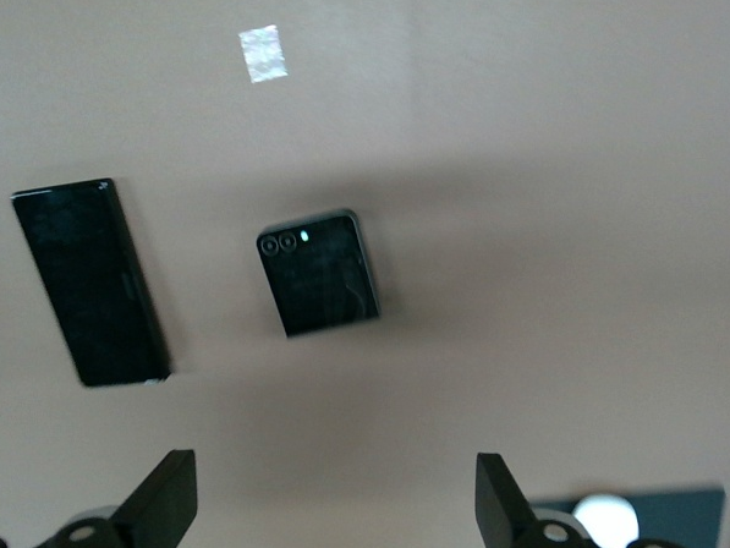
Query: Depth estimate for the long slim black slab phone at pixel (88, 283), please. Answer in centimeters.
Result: 34 cm
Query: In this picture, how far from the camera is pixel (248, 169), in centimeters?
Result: 32 cm
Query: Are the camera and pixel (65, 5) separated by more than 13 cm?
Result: yes
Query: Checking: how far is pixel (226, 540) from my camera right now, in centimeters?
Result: 43 cm
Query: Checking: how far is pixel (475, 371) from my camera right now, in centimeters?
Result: 37 cm
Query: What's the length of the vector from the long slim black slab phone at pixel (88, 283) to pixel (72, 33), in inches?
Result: 7 in
